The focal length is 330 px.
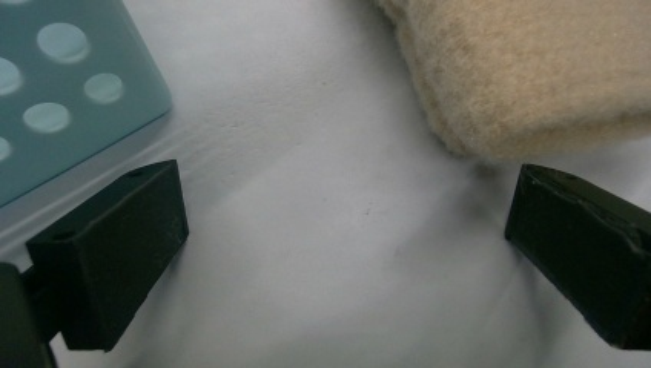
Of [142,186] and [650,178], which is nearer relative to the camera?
[142,186]

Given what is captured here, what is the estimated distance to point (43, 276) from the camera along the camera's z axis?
0.178 ft

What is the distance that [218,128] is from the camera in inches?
4.37

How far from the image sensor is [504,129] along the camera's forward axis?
7.2 centimetres

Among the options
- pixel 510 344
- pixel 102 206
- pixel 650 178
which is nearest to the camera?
pixel 102 206

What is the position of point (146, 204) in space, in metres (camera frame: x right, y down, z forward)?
(-0.038, 0.004, 0.071)

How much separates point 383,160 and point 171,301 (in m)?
0.073

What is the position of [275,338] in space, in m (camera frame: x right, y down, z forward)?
(-0.013, 0.039, 0.084)

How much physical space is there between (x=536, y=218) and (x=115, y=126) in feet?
0.383

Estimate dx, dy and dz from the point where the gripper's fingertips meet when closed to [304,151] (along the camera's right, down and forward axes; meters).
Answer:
(-0.011, -0.006, 0.000)

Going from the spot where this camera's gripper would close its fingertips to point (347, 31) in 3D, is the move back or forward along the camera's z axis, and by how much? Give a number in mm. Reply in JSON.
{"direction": "forward", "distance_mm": 23}

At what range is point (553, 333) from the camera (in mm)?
87

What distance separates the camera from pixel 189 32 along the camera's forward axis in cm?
12.9

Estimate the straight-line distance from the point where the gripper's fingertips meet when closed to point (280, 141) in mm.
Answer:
22

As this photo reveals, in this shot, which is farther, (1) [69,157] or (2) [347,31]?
(2) [347,31]

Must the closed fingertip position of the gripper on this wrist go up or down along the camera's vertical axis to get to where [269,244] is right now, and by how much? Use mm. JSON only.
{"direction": "down", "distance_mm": 22}

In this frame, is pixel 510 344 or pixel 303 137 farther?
pixel 303 137

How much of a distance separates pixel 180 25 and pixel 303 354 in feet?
0.415

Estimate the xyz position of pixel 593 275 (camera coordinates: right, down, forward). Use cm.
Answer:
(5.0, 1.7, 6.2)

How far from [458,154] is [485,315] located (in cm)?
4.9

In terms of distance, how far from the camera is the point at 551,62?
72mm

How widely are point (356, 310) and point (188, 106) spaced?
86mm

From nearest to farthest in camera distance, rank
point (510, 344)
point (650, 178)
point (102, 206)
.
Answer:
point (102, 206) → point (510, 344) → point (650, 178)

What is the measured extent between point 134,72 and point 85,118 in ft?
0.061

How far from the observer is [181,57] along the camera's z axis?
0.405 ft

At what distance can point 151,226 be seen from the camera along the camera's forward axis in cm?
7.2

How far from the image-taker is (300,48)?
0.415ft
